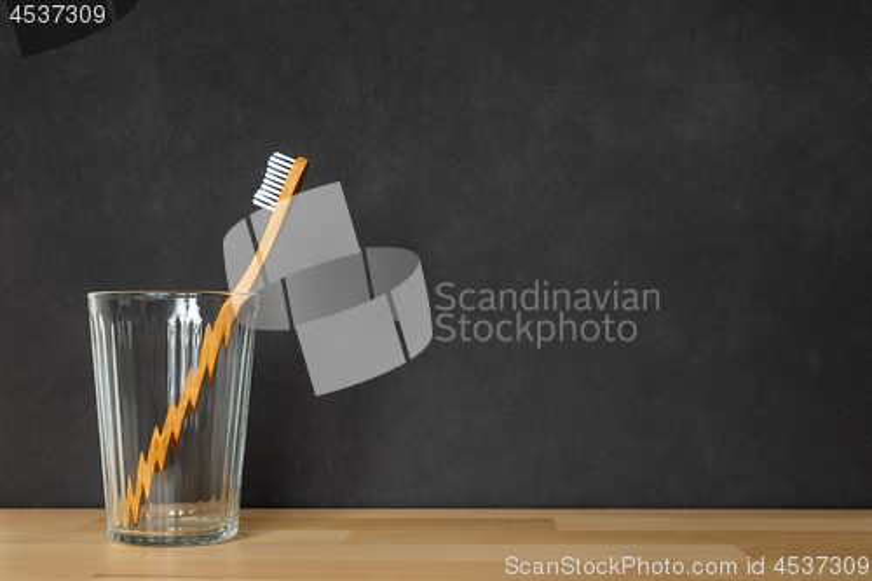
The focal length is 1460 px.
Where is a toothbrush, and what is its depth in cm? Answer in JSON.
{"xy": [220, 334], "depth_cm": 67.2}
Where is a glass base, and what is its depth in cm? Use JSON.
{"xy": [175, 536], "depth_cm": 66.2}
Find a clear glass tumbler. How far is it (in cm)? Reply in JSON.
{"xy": [173, 410], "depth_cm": 66.5}
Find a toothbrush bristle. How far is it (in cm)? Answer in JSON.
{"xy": [272, 180], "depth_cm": 72.6}
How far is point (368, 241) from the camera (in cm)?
77.9
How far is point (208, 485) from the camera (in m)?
0.672
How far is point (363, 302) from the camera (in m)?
0.777
